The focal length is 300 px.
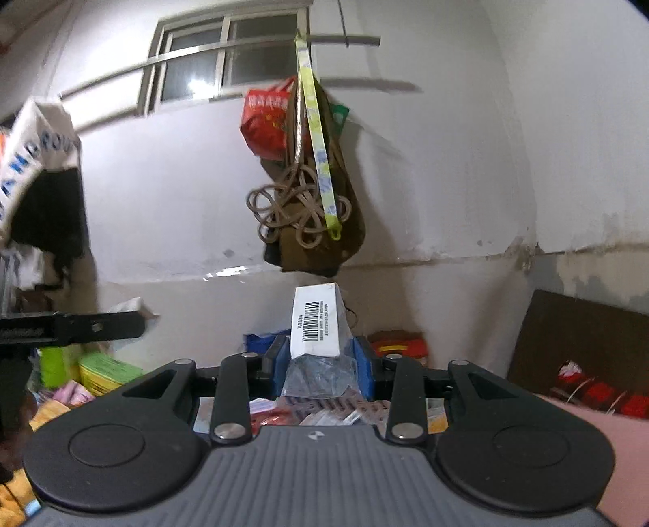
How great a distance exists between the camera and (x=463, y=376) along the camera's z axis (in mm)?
79

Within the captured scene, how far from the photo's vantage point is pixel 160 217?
1015 mm

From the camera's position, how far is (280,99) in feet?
2.74

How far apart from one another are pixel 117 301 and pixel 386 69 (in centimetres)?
142.7

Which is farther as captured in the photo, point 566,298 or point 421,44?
point 421,44

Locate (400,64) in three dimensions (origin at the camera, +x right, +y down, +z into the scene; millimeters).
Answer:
(325, -841, 990)

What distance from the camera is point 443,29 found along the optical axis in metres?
0.97

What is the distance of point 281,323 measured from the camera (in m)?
1.03

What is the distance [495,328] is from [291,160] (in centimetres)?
97.2

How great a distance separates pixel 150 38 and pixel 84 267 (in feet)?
3.69

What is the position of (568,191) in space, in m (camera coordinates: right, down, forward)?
(0.892, -0.286, 0.785)

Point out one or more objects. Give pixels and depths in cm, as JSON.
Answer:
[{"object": "narrow white box", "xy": [319, 320], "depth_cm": 14.1}]

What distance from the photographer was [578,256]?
771 mm

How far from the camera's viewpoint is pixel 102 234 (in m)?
1.01

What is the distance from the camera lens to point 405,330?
1040 mm

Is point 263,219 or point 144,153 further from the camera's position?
point 144,153

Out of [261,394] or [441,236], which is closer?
[261,394]

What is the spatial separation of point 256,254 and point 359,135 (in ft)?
1.85
